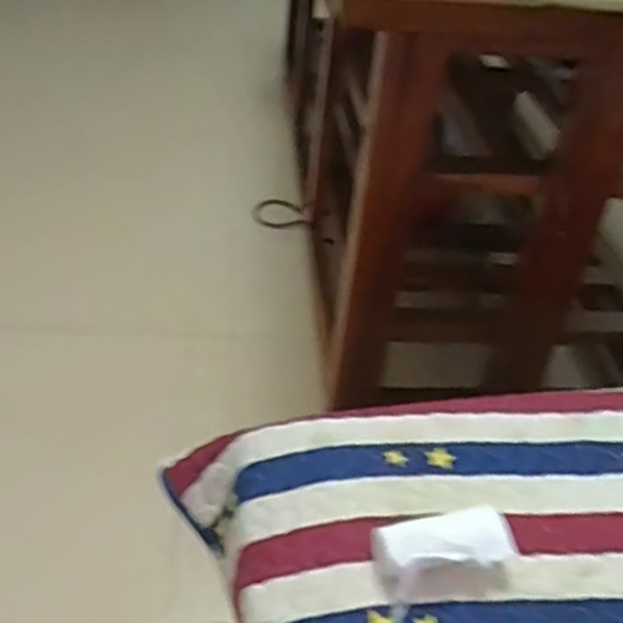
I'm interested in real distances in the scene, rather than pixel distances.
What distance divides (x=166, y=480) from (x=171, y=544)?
27.5 centimetres

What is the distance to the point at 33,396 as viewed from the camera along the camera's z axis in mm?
1488

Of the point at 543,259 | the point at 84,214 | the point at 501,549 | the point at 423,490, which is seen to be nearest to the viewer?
the point at 501,549

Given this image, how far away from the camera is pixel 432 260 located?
50.87 inches

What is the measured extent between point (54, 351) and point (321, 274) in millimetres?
536

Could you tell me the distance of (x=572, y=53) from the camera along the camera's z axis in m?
0.851

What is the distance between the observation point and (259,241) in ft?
5.499

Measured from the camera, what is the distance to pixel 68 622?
94.0 cm

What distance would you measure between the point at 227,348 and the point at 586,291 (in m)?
0.699

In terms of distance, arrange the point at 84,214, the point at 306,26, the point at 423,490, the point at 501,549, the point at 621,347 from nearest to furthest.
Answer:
the point at 501,549 < the point at 423,490 < the point at 621,347 < the point at 84,214 < the point at 306,26

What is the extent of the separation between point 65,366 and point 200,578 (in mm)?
655

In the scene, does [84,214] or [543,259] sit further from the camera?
[84,214]

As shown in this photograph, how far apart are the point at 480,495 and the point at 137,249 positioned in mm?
966

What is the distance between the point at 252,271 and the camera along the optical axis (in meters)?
1.617

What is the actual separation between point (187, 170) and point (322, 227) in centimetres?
29.3

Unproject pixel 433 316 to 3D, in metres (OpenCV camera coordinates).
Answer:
(0.178, 0.007, 1.118)

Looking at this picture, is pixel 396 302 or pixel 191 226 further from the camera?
pixel 191 226

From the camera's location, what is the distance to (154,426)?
1579 millimetres

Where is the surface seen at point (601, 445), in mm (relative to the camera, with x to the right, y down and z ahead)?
(246, 113, 661)

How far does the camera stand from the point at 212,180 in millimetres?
1588

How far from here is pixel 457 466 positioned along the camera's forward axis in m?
0.629

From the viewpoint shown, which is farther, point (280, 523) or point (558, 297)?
point (558, 297)

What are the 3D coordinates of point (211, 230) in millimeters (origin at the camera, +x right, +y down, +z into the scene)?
(-202, -164, 1535)
